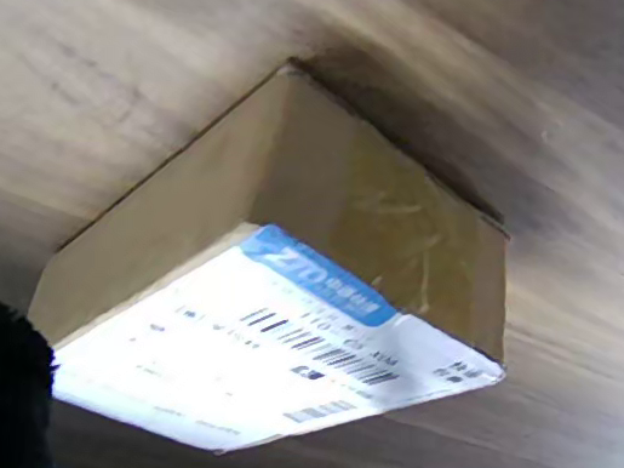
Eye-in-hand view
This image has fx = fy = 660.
Input: Tell me the move, in the camera's own directions (left/right, up/down, forward/back), that brings the white shipping label at [264, 352] to where the small cardboard box at [270, 303] is. Measure in m.
Output: Right: 0.005 metres / up: 0.012 metres / back: 0.019 metres
Input: In terms of width, is the small cardboard box at [270, 303] smaller than 0.2 metres?
Output: Yes
